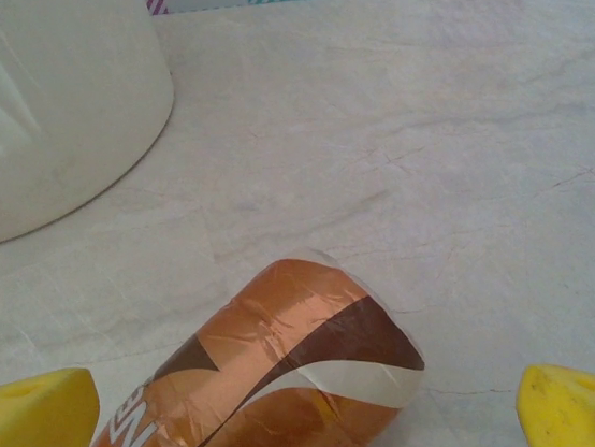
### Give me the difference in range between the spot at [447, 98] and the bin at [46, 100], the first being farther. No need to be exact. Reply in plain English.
The front-to-back separation from the bin at [46, 100] back to the spot at [447, 98] is 6 cm.

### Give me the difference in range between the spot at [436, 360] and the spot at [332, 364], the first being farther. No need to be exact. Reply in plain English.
The front-to-back separation from the spot at [332, 364] back to the spot at [436, 360] is 6 cm.

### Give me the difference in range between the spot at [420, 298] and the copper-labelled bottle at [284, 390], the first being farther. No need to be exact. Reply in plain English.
The front-to-back separation from the copper-labelled bottle at [284, 390] back to the spot at [420, 298] is 8 cm.

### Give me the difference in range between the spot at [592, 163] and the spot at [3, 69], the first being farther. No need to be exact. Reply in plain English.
The front-to-back separation from the spot at [3, 69] back to the spot at [592, 163] is 3 cm.

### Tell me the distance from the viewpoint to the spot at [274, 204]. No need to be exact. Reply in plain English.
The spot at [274, 204] appears at a camera distance of 23 cm.

